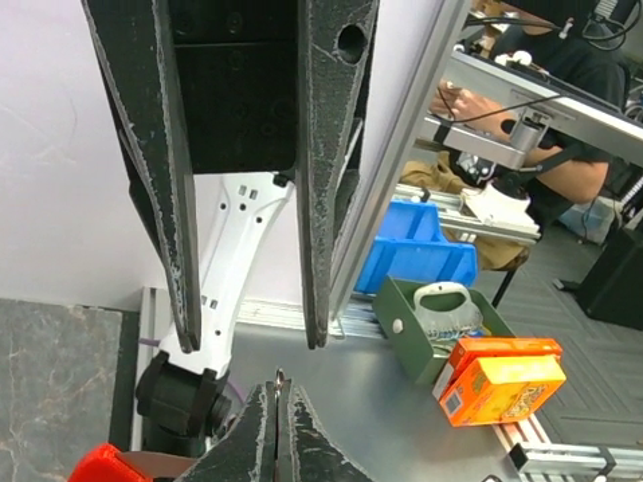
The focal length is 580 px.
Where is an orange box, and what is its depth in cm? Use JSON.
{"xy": [504, 386], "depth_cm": 75.8}
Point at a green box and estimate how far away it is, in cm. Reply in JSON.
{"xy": [420, 352], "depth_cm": 84.3}
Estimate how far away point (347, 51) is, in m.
0.15
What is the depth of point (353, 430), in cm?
75.5
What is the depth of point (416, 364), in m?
0.85
